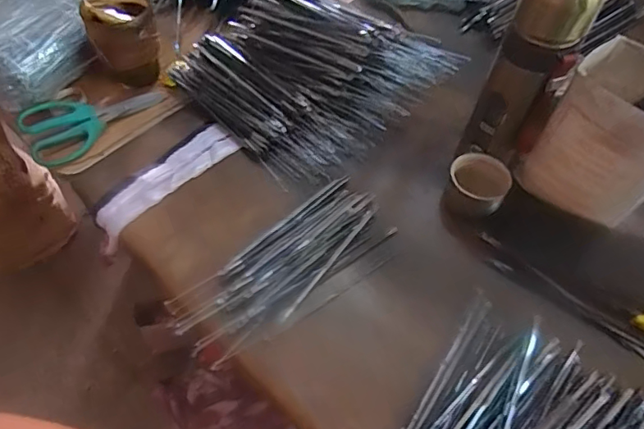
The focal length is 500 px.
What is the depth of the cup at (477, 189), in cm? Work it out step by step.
Endpoints: (446, 185), (512, 185)
True size ≈ 7.3 cm
Size in pixels = 512 − 446 = 66 px
Distance = focal length × true size ÷ size in pixels = 500 × 7.3 ÷ 66 = 55.3 cm
